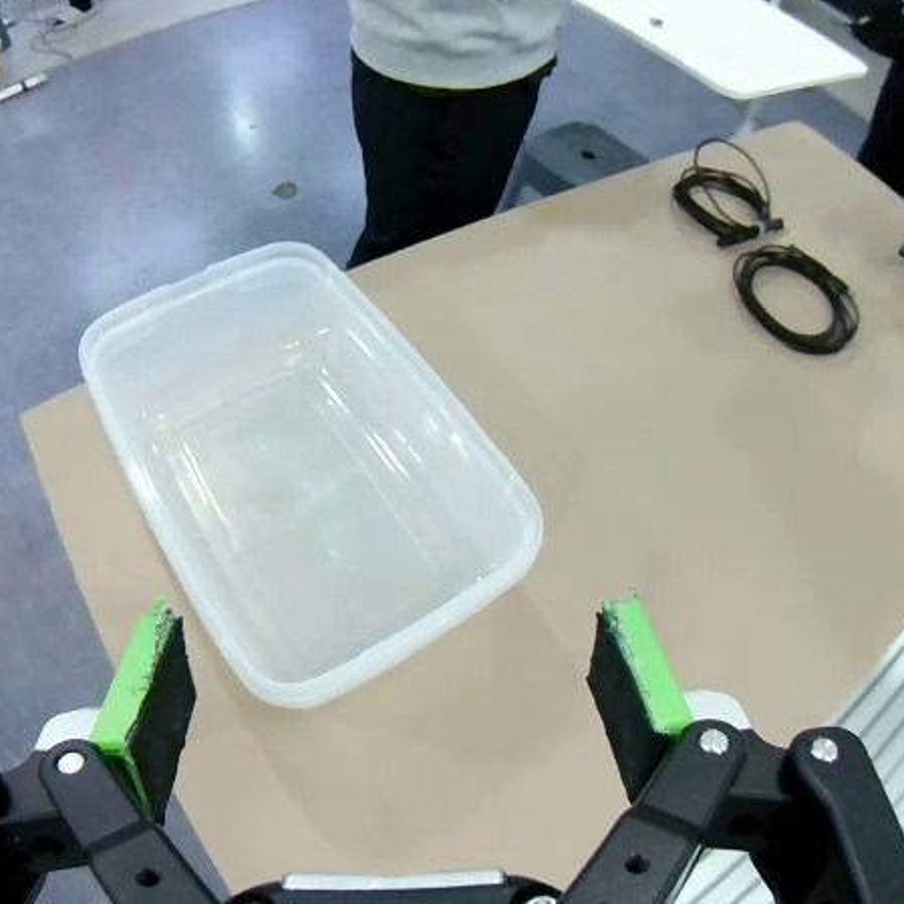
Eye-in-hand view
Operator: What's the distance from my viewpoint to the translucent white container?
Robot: 562 mm
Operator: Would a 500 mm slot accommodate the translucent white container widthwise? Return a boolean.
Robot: true
